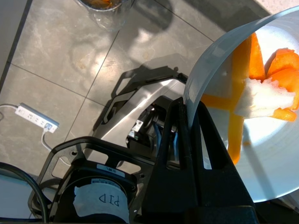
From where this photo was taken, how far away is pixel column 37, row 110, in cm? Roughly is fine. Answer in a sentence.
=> From the lens, pixel column 37, row 110 is about 118 cm away.
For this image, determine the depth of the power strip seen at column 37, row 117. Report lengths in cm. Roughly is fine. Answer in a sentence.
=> The distance between the lens and the power strip seen at column 37, row 117 is 117 cm.
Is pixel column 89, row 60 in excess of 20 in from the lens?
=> Yes
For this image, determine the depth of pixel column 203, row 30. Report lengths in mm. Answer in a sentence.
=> The distance from the camera to pixel column 203, row 30 is 1062 mm.
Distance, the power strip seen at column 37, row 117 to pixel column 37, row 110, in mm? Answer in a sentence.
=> The distance from the power strip seen at column 37, row 117 to pixel column 37, row 110 is 40 mm.
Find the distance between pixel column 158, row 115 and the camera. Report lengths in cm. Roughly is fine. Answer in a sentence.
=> Along the camera's viewing axis, pixel column 158, row 115 is 103 cm out.
